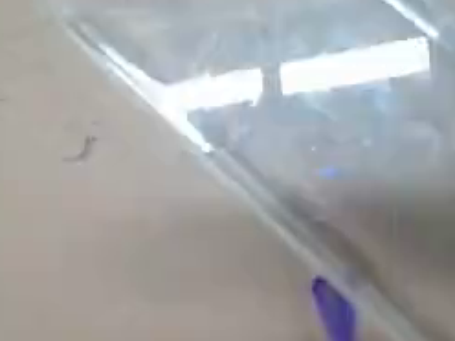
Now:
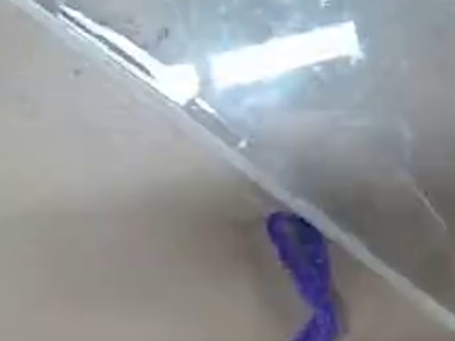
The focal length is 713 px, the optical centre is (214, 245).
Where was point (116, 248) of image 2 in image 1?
[194, 286]
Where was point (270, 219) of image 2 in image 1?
[315, 283]
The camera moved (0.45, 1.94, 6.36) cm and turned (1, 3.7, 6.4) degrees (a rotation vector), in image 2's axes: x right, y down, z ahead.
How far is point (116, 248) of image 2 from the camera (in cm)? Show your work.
In image 1: (194, 286)
Lens distortion: small
With the camera's turn undone = (194, 286) rotated by (-1, -3.7, -6.4) degrees = (153, 303)
Disparity in y = 303 − 248 = 55 px
Pixels from centre = 303 − 245 = 58 px
Depth = (focal length × move down − pixels from centre × move ahead) ÷ disparity = (713 × 1.94 − 58 × 6.36) ÷ 55 = (1383.22 − 368.88) ÷ 55 = 1014.34 ÷ 55 = 18.4 cm
